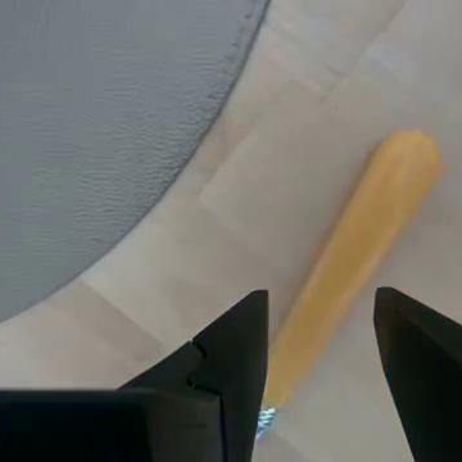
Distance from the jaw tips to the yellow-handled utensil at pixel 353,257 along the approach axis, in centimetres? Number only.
1.9
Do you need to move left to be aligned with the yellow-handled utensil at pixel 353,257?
No
